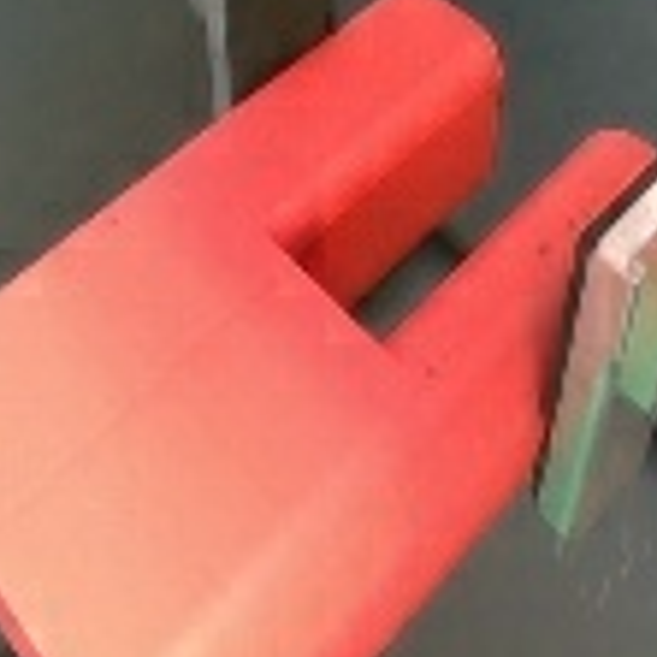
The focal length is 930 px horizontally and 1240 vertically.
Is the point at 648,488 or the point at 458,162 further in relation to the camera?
the point at 648,488

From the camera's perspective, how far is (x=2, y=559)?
0.11 m

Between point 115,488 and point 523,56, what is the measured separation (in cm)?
29.7

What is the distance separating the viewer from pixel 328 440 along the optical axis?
12.0cm

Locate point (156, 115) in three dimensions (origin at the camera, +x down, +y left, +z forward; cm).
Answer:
(-5.4, 5.9, 33.3)

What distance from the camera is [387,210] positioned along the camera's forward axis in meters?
0.16

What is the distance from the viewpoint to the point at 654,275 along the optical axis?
109mm

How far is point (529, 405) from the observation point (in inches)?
5.27

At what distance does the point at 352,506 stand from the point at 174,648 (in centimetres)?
2.6

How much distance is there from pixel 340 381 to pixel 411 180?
0.145 ft

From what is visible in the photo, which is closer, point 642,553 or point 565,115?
point 642,553

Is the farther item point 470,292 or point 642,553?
point 642,553

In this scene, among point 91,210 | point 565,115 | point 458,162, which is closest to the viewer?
point 458,162

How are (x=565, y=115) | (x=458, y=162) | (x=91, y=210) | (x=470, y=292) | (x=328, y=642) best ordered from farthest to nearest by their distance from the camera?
(x=565, y=115) > (x=91, y=210) > (x=458, y=162) > (x=470, y=292) > (x=328, y=642)

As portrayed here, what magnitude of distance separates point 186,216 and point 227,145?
0.01 metres

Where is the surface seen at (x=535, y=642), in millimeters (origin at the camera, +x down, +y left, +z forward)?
(80, -71, 308)

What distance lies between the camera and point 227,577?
10.9cm

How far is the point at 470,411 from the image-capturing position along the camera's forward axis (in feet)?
0.42

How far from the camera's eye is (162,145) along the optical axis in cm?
33.4

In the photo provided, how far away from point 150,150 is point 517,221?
0.21 meters

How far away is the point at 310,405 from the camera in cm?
12.3

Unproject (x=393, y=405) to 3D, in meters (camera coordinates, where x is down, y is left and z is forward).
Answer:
(0.008, -0.009, 0.123)
